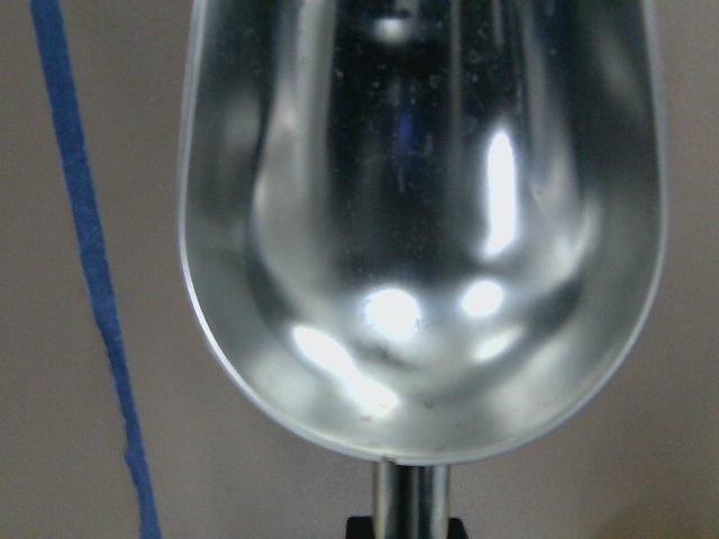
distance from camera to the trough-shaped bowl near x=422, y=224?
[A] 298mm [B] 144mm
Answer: [B]
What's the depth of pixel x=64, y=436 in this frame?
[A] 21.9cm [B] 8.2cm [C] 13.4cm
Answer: [A]
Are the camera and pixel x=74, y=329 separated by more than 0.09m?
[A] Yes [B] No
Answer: [A]
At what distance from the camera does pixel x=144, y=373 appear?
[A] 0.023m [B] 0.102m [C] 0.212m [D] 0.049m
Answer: [C]
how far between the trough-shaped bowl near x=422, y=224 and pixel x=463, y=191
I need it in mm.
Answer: 15mm.
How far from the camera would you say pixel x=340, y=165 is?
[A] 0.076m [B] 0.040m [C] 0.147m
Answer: [C]
